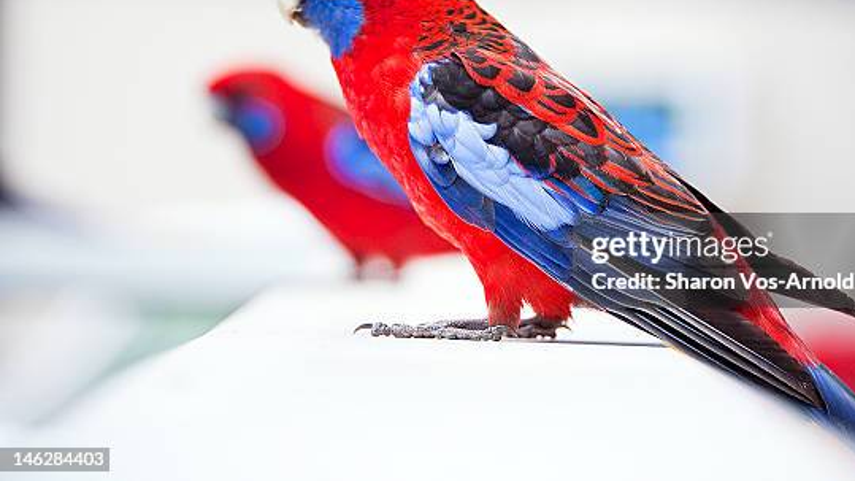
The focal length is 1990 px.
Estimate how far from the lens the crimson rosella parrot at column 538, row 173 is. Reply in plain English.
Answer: It's about 30.0 inches away.
